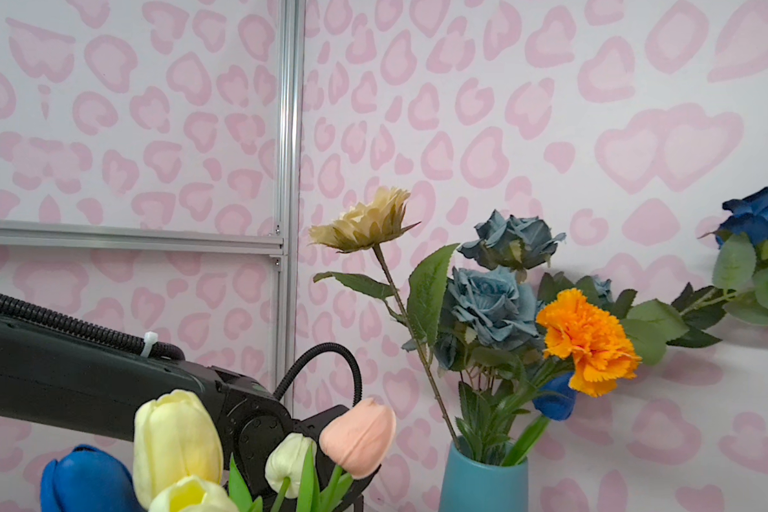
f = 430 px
1. If we keep only the pixel columns to the right of the yellow tulip at (176, 440)'s center, is the pink tulip at (357, 437)'s center kept?
yes
2. On a centred gripper, which side is a bumper pad against the yellow tulip at (176, 440) least needed, right or left?
right
3. If the arm reached for the image centre instead of the blue tulip at (90, 507), which way would it be off from the blue tulip at (90, 507), left or right?
right
4. Which way, left or right, is the correct direction to pan the camera to centre the blue tulip at (90, 507)?
left
